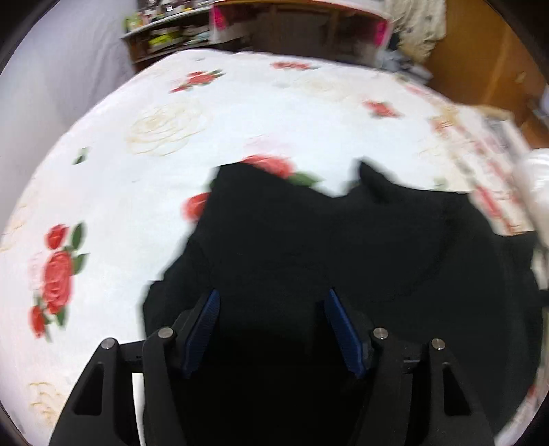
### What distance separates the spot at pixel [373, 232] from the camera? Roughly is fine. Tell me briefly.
17 cm from the camera.

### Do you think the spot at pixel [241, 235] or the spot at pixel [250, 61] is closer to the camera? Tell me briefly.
Closer: the spot at pixel [241, 235]

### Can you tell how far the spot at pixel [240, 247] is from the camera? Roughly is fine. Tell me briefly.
Estimated at 14 cm.

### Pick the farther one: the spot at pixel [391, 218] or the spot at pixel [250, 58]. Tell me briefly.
The spot at pixel [250, 58] is the farther one.

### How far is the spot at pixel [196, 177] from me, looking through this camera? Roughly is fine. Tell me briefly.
Close to 26 cm.

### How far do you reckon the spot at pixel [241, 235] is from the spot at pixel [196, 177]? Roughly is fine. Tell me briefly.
roughly 16 cm

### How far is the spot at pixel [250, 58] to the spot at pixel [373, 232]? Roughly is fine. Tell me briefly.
Estimated: 76 cm.

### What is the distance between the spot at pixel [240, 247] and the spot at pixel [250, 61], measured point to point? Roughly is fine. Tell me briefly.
My estimate is 71 cm.

